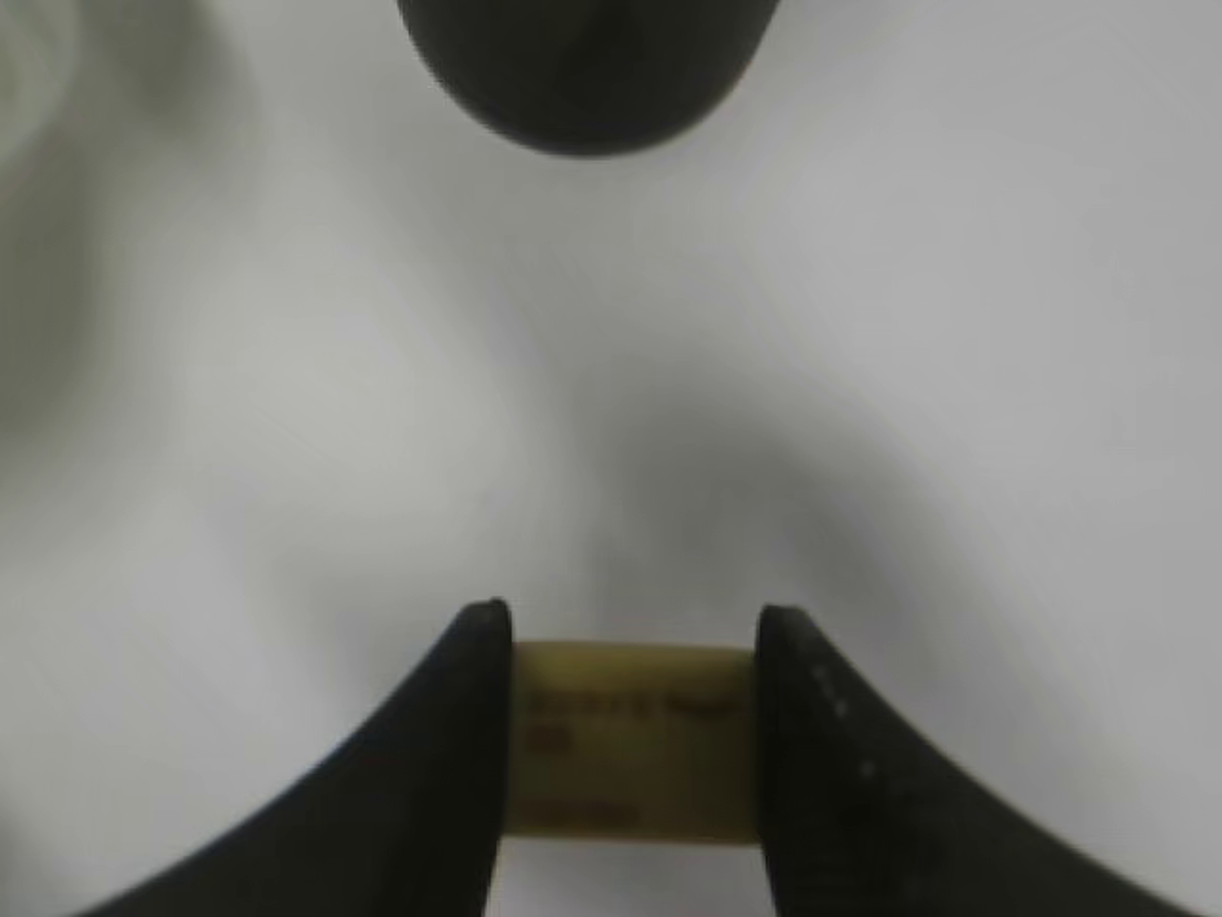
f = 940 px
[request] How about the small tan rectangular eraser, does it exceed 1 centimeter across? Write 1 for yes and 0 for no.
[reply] 1
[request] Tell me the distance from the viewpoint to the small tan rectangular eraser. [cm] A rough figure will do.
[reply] 11 centimeters
